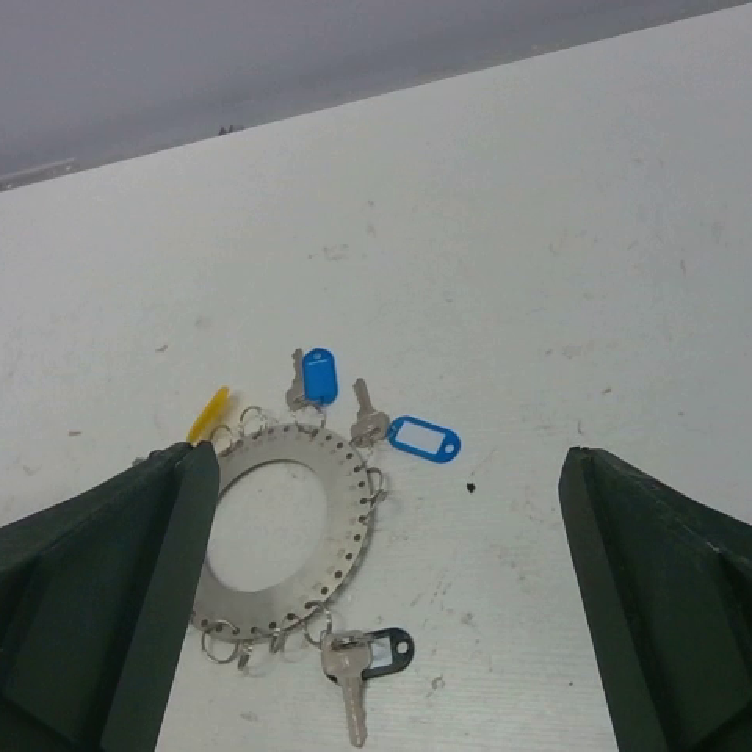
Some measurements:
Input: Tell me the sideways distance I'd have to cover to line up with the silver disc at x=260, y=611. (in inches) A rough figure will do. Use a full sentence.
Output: For the fingers to line up with the silver disc at x=260, y=611, the hand should shift 3 inches to the left.
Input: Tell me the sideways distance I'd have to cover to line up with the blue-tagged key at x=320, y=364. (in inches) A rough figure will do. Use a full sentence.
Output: For the fingers to line up with the blue-tagged key at x=320, y=364, the hand should shift 2 inches to the left.
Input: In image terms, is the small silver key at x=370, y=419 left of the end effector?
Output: yes
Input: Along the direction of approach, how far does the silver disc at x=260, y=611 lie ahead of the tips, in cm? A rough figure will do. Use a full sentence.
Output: The remaining forward travel before the fingers are even with the silver disc at x=260, y=611 is 6 centimeters.
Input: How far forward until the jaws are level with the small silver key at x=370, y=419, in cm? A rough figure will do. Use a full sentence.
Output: The axial distance from the jaws to the small silver key at x=370, y=419 is 18 centimeters.
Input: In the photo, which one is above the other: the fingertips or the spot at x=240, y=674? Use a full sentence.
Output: The fingertips appear above the spot at x=240, y=674 in the photo.
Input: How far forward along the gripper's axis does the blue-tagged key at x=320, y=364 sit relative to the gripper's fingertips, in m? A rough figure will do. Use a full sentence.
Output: In the pointing direction, the distance still to close between the jaws and the blue-tagged key at x=320, y=364 is 0.23 meters.
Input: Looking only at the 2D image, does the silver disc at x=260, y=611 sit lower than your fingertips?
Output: Yes.
